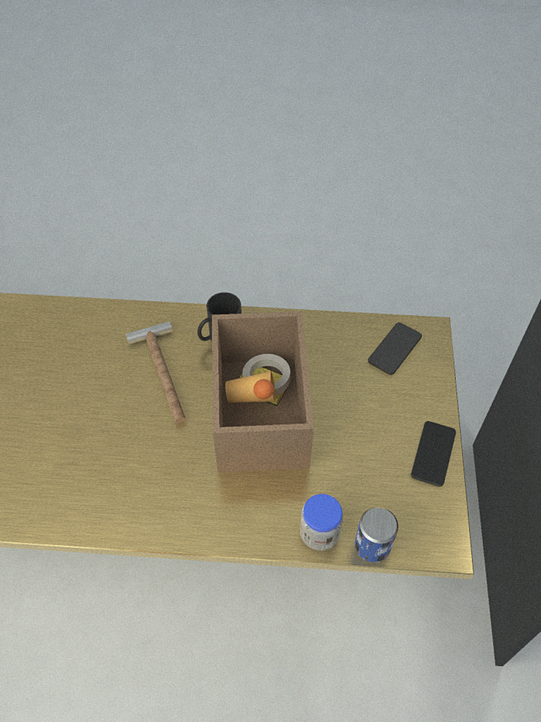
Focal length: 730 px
[INFO] the hammer seen at (160, 364) camera range (metres): 1.72
[INFO] the spot at (289, 153) vs the ball seen at (263, 389) farther: spot at (289, 153)
[INFO] the phone seen at (433, 453) distance from viewpoint (metres): 1.60
[INFO] the spot at (383, 523) distance from lens (metres): 1.40
[INFO] the spot at (261, 56) distance from lens (metres): 3.63
